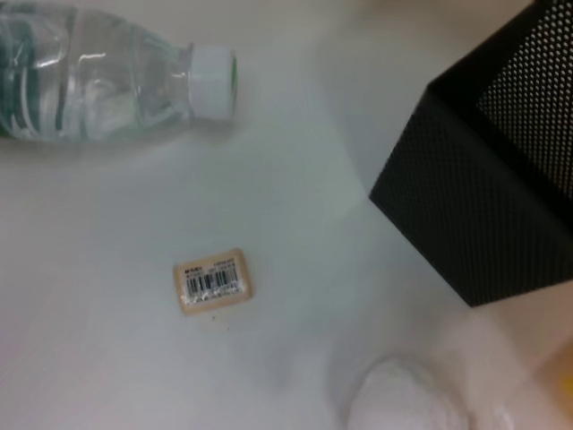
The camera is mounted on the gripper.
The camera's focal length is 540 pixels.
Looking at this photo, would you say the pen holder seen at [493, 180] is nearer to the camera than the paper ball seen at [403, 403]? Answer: Yep.
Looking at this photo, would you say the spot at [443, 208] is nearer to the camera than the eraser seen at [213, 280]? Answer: Yep.
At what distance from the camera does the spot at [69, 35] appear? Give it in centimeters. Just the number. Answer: 22.1
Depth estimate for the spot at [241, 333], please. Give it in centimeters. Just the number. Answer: 24.7
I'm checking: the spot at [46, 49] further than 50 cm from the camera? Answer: Nope.
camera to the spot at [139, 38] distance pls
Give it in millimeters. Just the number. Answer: 236
